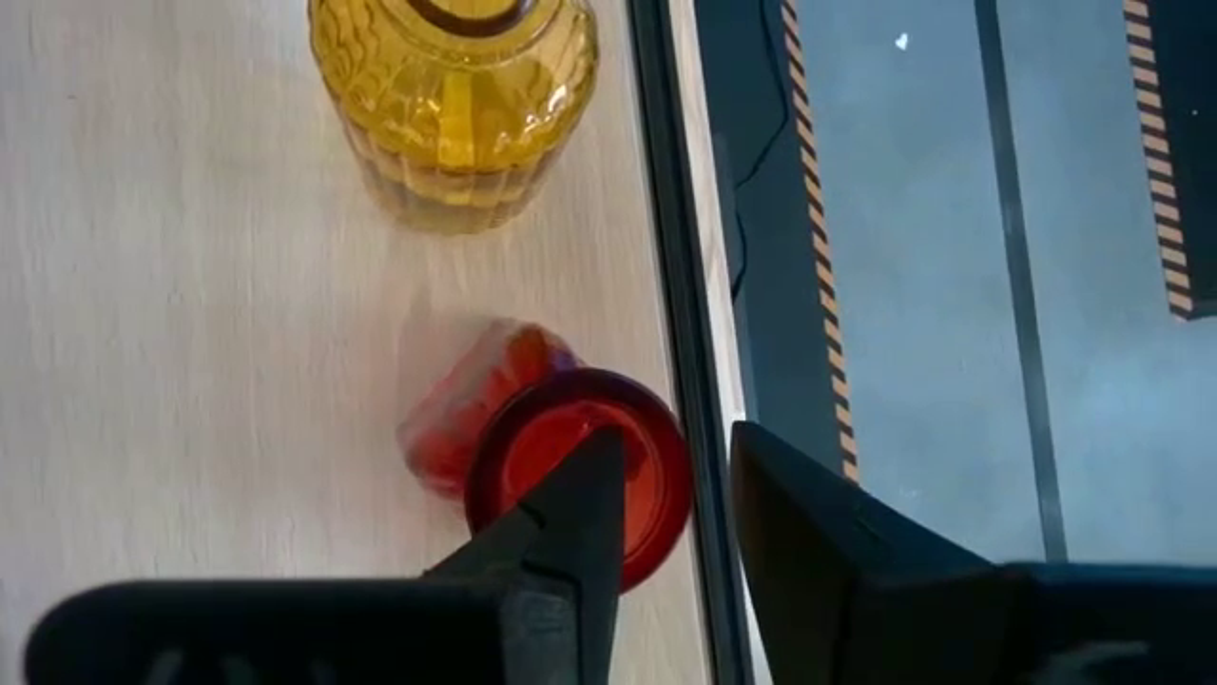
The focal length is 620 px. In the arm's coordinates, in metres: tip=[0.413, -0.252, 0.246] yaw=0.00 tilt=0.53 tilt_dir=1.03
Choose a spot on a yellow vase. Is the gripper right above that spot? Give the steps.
Yellow vase: pixel (459, 77)
Spot straight below the gripper: (563, 426)
Error right in the image ≈ -0.040 m
Error up in the image ≈ 0.072 m
Image right, in the arm's axes = (cos(yaw), sin(yaw)) = (cos(0.00), sin(0.00)) = (1.000, 0.000)
Image up, in the arm's axes = (-sin(yaw), cos(yaw)) = (0.000, 1.000)
Move = error right · image right + error up · image up = -0.040 · (1.000, 0.000) + 0.072 · (0.000, 1.000) = (-0.040, 0.072) m
Target = tip + move = (0.413, -0.252) + (-0.040, 0.072) = (0.373, -0.180) m
Distance to move = √((-0.040)² + 0.072²) = 0.082 m
Lined up (within 0.02 m)? 0.082 ≥ 0.02, so no
